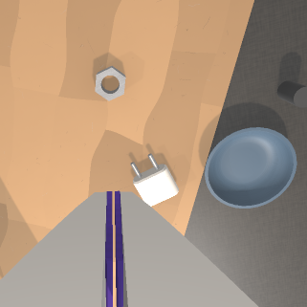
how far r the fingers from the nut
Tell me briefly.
Roughly 0.182 m.
